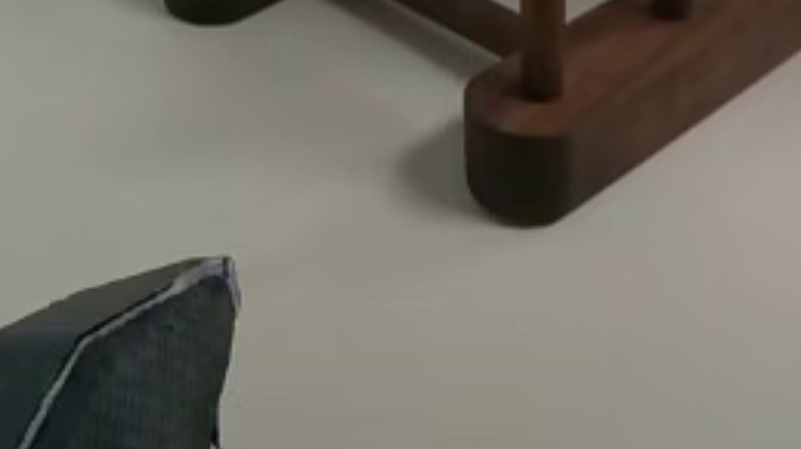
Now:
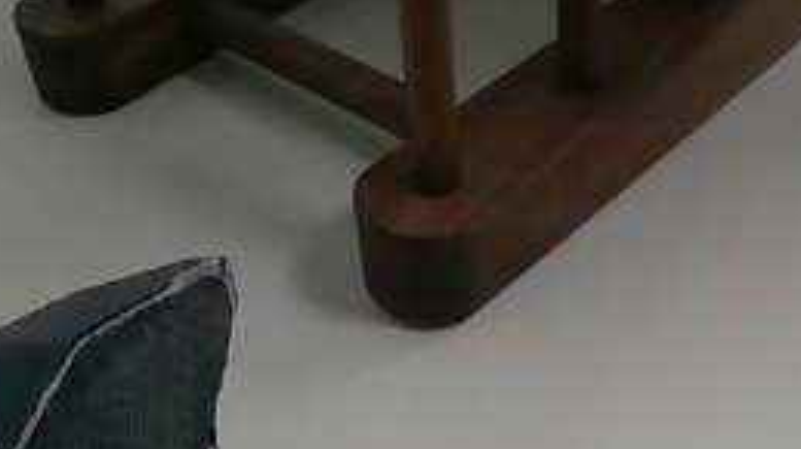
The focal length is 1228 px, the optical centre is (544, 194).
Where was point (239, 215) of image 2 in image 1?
[352, 118]
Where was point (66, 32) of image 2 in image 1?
out of view
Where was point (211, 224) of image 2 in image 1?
[319, 130]
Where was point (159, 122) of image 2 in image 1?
[277, 34]
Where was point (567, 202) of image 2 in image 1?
[656, 122]
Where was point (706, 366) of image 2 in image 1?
[780, 272]
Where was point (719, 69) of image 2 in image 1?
out of view
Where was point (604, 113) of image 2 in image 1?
[695, 42]
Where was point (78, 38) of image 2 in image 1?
out of view
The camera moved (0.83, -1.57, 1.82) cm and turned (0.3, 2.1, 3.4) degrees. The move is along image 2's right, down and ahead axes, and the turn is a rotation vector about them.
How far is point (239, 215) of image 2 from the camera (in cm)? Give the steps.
In image 1: (352, 118)
Lens distortion: small
With the camera's turn undone = (352, 118) rotated by (-0.3, -2.1, -3.4) degrees = (302, 137)
Shift in y = 137 - 215 = -78 px
Pixels from centre = 137 - 194 = -57 px
Depth = (focal length · move down - pixels from centre · move ahead) / shift = (1228 · (-1.57) - (-57) · 1.82) / (-78) = (-1927.96 - (-103.74)) / (-78) = -1824.22 / (-78) = 23.4 cm
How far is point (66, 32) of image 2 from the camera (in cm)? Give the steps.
In image 1: out of view, so can't triangulate
Depth by eye ≈ 24.9 cm
